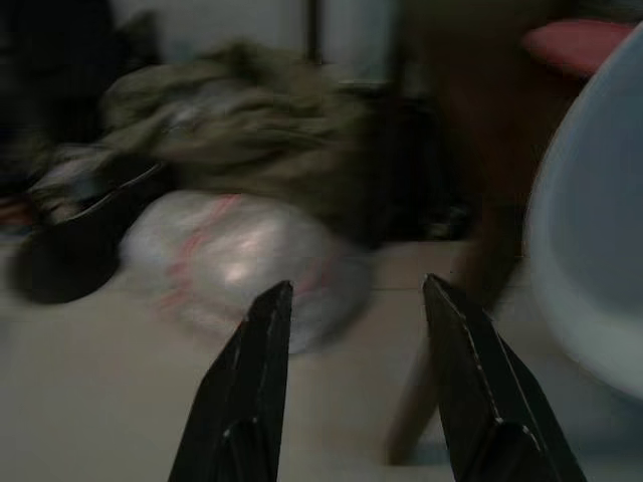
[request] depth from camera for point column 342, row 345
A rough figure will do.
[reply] 94 cm
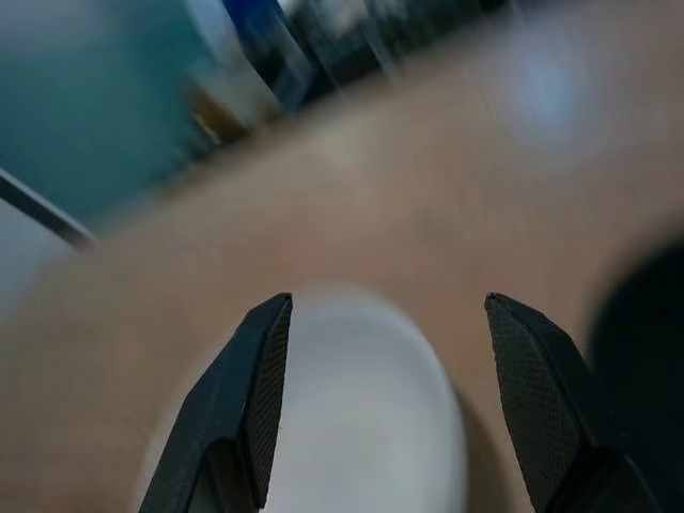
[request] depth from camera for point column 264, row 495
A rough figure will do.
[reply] 8 cm
